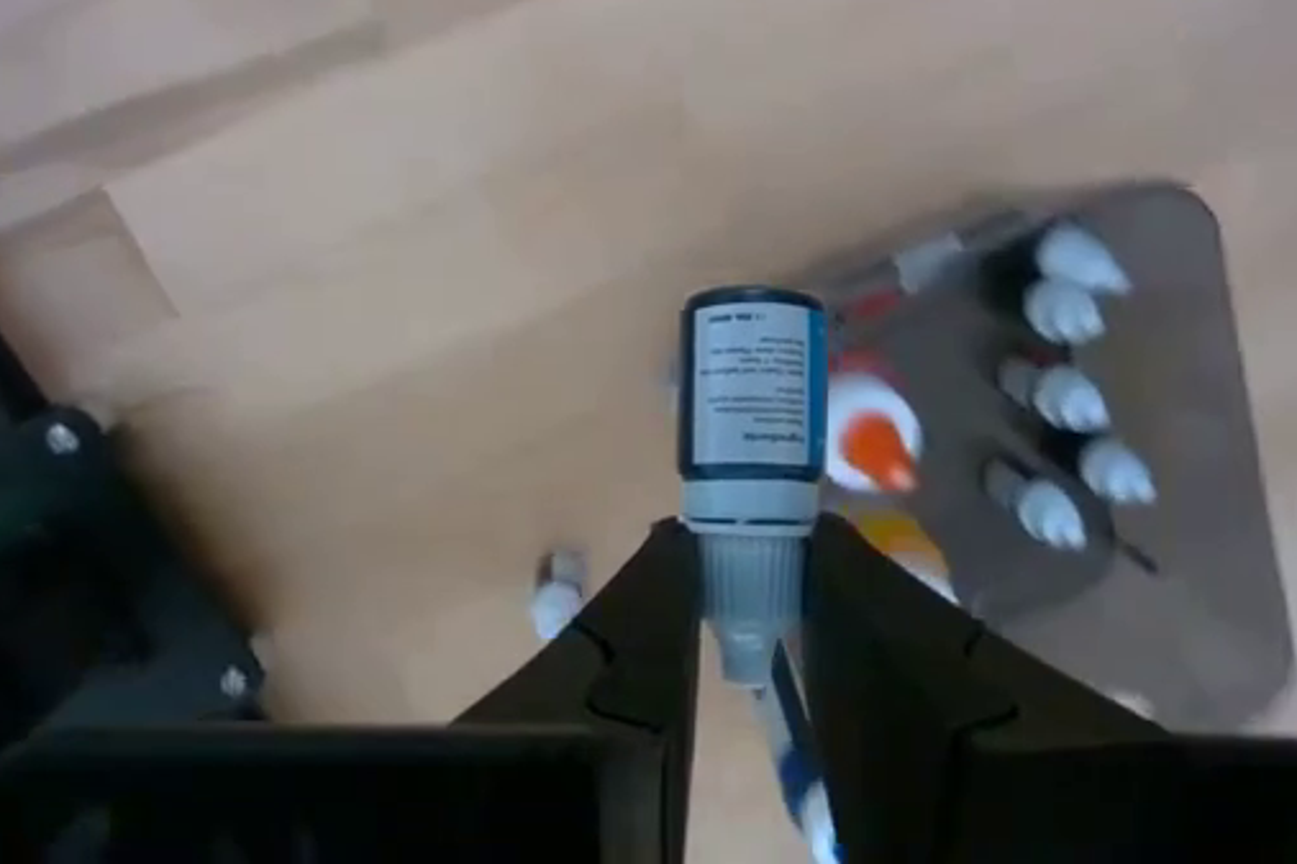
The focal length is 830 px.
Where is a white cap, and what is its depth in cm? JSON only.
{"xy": [1072, 257], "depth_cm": 26.6}
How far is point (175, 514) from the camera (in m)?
0.309
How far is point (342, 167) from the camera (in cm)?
27.4
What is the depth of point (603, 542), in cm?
33.0
